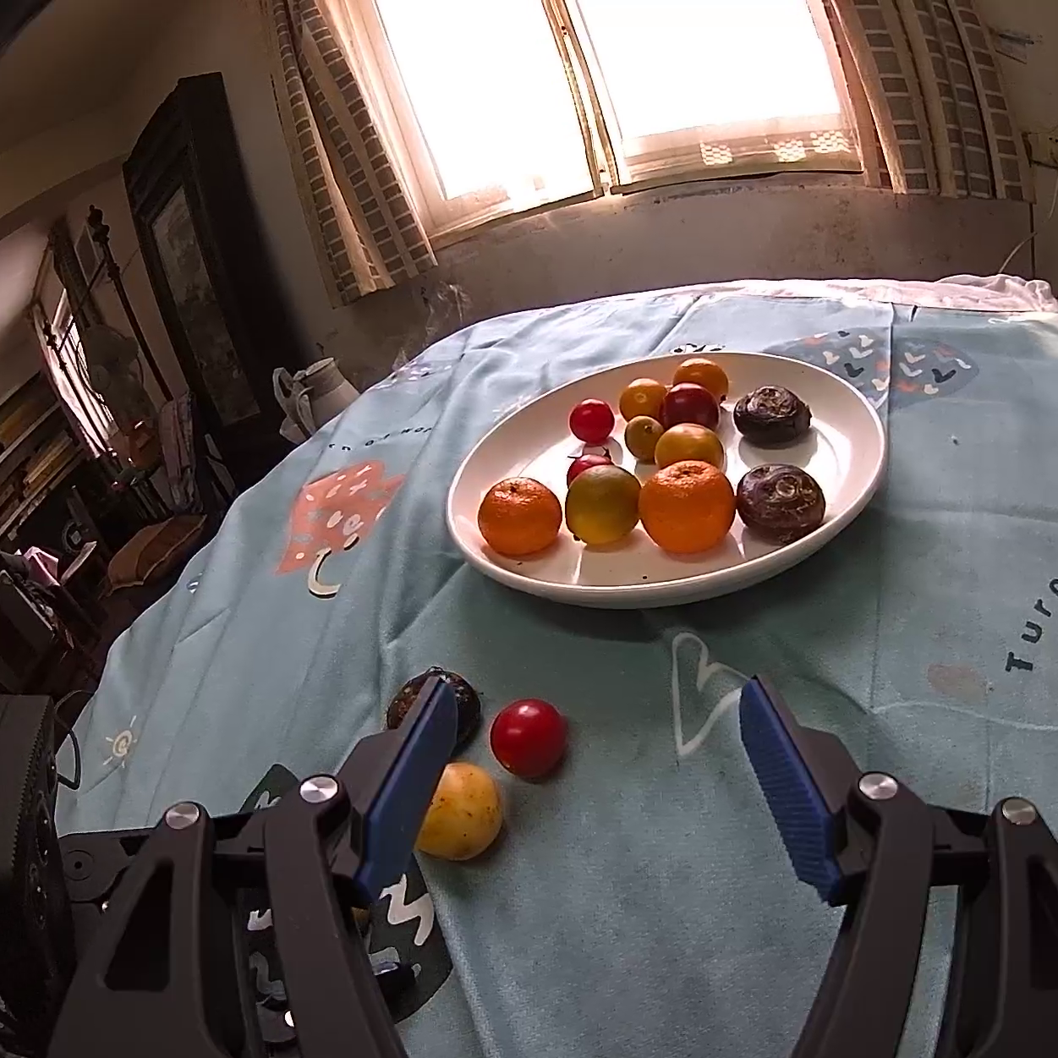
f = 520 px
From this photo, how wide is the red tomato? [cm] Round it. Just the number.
3
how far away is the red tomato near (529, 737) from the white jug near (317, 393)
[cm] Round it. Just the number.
108
